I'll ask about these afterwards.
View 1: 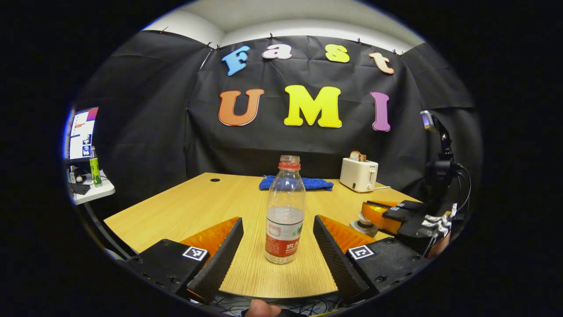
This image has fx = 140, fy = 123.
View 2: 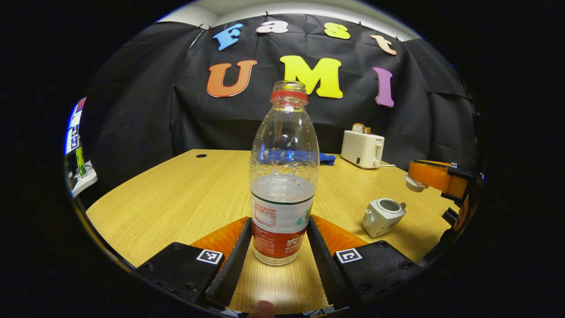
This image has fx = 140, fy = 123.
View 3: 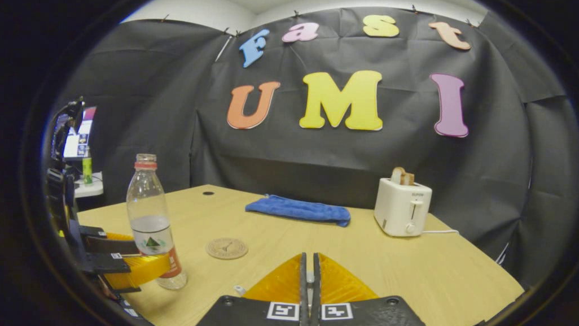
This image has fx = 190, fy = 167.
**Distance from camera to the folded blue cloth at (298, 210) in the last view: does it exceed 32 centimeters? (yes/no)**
Yes

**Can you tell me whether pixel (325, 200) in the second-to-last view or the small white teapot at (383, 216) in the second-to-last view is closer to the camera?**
The small white teapot at (383, 216) in the second-to-last view

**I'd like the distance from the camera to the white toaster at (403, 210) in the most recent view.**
37.8 centimeters

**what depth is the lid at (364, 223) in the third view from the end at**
19.8 centimeters

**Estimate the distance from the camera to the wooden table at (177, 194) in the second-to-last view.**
23.7 centimeters

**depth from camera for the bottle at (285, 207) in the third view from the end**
15.8 centimeters

